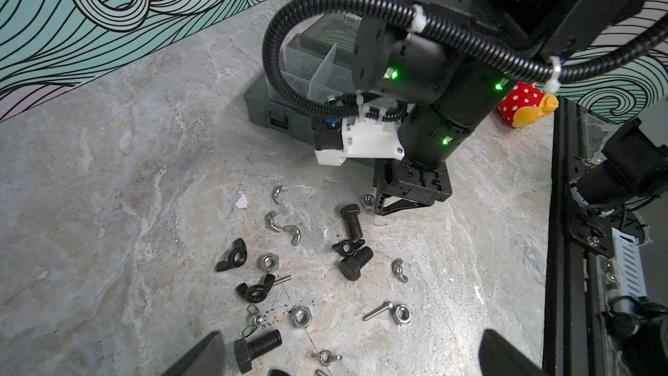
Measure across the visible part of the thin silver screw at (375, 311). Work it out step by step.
True span ≈ 3.7 cm
Opposite edges: (362, 318), (392, 303)
Span in the image = sqrt((392 - 362)^2 + (318 - 303)^2) = 34 px
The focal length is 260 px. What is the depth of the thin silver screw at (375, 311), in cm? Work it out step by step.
Distance from the camera = focal length * true span / span in the image = 260 * 3.7 / 34 = 28.3 cm
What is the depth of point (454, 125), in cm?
22.2
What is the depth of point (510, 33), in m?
0.17
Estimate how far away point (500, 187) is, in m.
0.44
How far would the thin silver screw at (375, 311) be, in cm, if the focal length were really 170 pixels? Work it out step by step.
Distance from the camera = focal length * true span / span in the image = 170 * 3.7 / 34 = 18.5 cm
